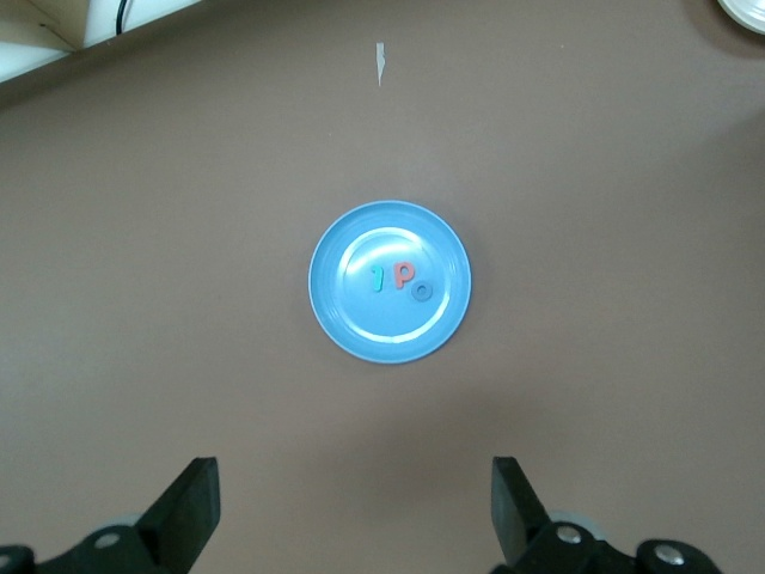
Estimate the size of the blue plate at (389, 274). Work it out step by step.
Real span ≈ 19.6 cm
Opposite edges: (308, 282), (470, 282)
Span in pixels = 470 - 308 = 162 px
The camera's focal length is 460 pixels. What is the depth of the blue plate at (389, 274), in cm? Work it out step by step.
Depth = focal length * real span / span in pixels = 460 * 19.6 / 162 = 55.7 cm
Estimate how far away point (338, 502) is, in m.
0.592
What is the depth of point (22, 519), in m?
0.610
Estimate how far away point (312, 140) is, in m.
0.588
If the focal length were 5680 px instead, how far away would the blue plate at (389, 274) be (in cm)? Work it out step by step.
Depth = focal length * real span / span in pixels = 5680 * 19.6 / 162 = 687.2 cm
